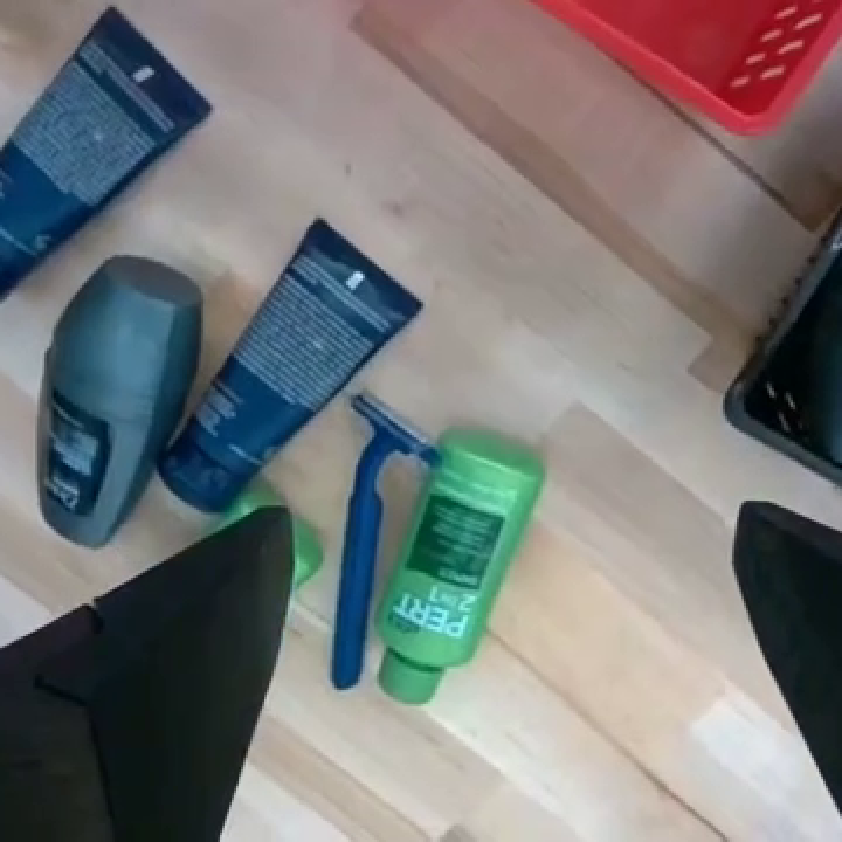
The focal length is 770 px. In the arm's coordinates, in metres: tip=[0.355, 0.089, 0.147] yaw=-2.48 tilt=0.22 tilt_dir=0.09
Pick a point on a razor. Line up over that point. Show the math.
Razor: at (359, 550)
Going straight down, the gripper lands at: (576, 364)
Error right in the image ~ -0.071 m
Error up in the image ~ -0.064 m
Image right, in the arm's axes = (cos(yaw), sin(yaw)) = (cos(-2.48), sin(-2.48)) = (-0.789, -0.614)
Image up, in the arm's axes = (-sin(yaw), cos(yaw)) = (0.614, -0.789)
Move = error right * image right + error up * image up = -0.071 * (-0.789, -0.614) + (-0.064) * (0.614, -0.789) = (0.017, 0.094) m
Target = tip + move = (0.355, 0.089) + (0.017, 0.094) = (0.372, 0.183) m
Distance to move = sqrt(0.017**2 + 0.094**2) = 0.096 m
Already lined up (within 0.02 m)? 0.096 >= 0.02, so no
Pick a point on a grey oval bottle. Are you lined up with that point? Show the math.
Grey oval bottle: at (101, 398)
Going straight down, the gripper lands at: (576, 364)
Error right in the image ~ -0.145 m
Error up in the image ~ -0.007 m
Image right, in the arm's axes = (cos(yaw), sin(yaw)) = (cos(-2.48), sin(-2.48)) = (-0.789, -0.614)
Image up, in the arm's axes = (-sin(yaw), cos(yaw)) = (0.614, -0.789)
Move = error right * image right + error up * image up = -0.145 * (-0.789, -0.614) + (-0.007) * (0.614, -0.789) = (0.110, 0.095) m
Target = tip + move = (0.355, 0.089) + (0.110, 0.095) = (0.465, 0.184) m
Distance to move = sqrt(0.110**2 + 0.095**2) = 0.145 m
Lined up (within 0.02 m)? 0.145 >= 0.02, so no
